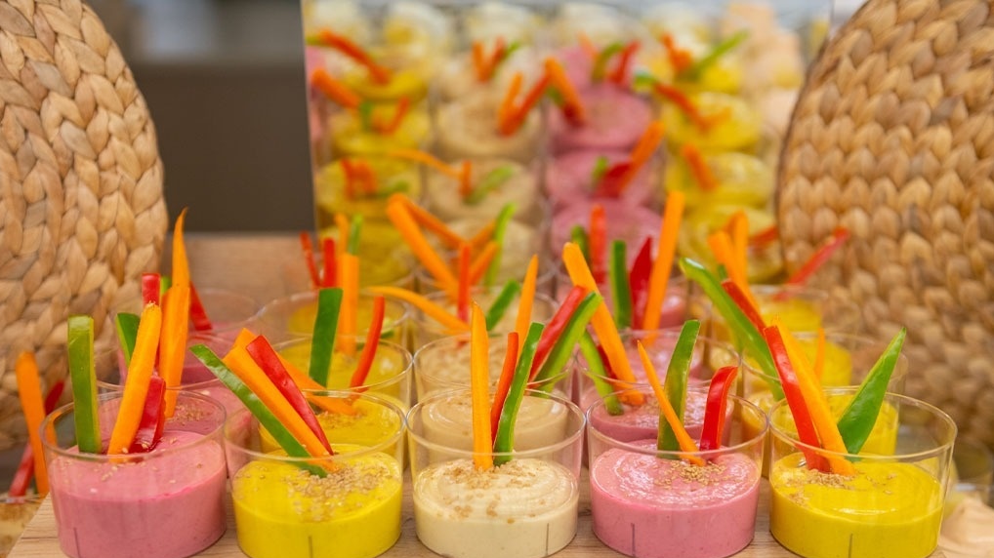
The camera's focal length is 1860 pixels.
1. Find the depth of the clear glass cup at (139,487).
Approximately 0.734 m.
2. Camera-to-red pepper strip at (796,399) range?
Approximately 0.748 m.
3. So how far away from us is the spot at pixel (877,78) in this picture?
Approximately 0.957 m.
4. Identify whichever of the spot at pixel (918,192) and the orange carrot stick at (479,391) lies farther from the camera.
The spot at pixel (918,192).
